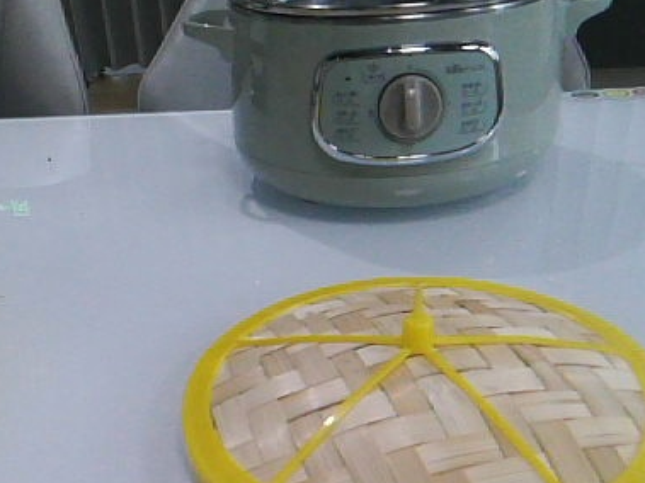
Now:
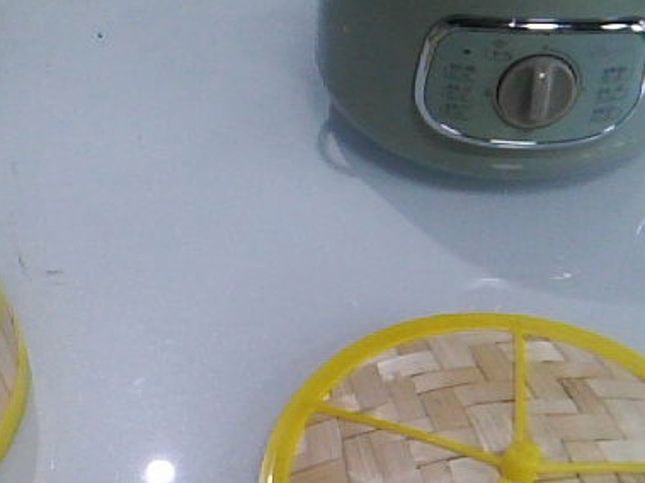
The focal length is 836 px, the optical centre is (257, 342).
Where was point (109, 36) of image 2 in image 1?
[58, 160]
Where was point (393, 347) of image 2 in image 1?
[308, 303]
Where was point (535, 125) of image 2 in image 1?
[414, 136]
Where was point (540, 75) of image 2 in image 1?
[409, 91]
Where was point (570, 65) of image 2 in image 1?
[433, 81]
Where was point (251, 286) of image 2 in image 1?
[180, 292]
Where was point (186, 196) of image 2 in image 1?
[122, 244]
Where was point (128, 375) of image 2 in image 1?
[63, 356]
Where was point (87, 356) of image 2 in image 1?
[25, 348]
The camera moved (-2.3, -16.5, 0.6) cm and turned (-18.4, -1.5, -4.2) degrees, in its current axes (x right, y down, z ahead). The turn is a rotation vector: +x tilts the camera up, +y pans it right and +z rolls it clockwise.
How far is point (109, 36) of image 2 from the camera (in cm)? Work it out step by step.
In image 1: (58, 160)
Lens distortion: small
Corrected for the turn = (58, 160) rotated by (18.4, 1.5, 4.2) degrees = (82, -168)
Parallax in y = -168 − 36 = -204 px
Pixels from centre = -168 − 342 = -510 px
Depth = (focal length × move down − pixels from centre × move ahead) / parallax = (836 × (-16.5) − (-510) × 0.6) / (-204) = (-13794 − (-306)) / (-204) = -13488 / (-204) = 66.1 cm
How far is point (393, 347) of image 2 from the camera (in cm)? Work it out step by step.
In image 1: (308, 303)
Lens distortion: small
Corrected for the turn = (308, 303) rotated by (18.4, 1.5, 4.2) degrees = (348, 25)
Parallax in y = 25 − 347 = -322 px
Pixels from centre = 25 − 342 = -317 px
Depth = (focal length × move down − pixels from centre × move ahead) / parallax = (836 × (-16.5) − (-317) × 0.6) / (-322) = (-13794 − (-190.2)) / (-322) = -13603.8 / (-322) = 42.2 cm
